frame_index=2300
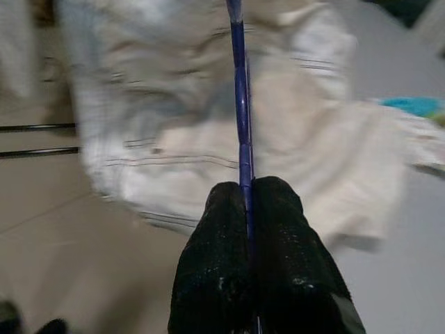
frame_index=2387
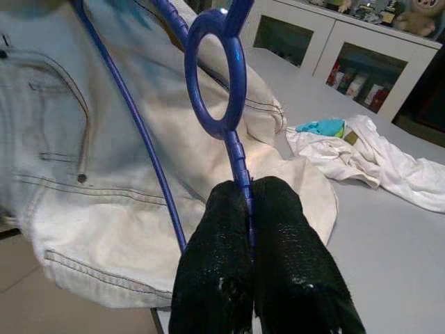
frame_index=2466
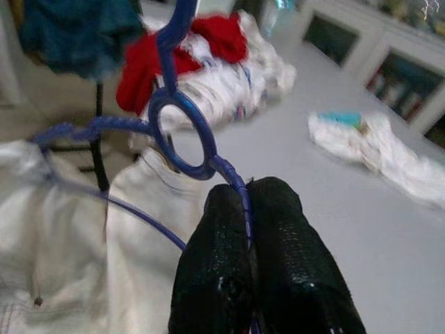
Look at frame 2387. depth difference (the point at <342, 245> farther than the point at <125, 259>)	11 cm
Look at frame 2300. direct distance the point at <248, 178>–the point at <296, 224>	3 cm
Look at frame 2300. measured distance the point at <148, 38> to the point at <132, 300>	86 cm
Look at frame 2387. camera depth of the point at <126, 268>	22 cm
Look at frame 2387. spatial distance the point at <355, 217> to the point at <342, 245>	7 cm
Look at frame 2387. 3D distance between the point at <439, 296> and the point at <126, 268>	33 cm
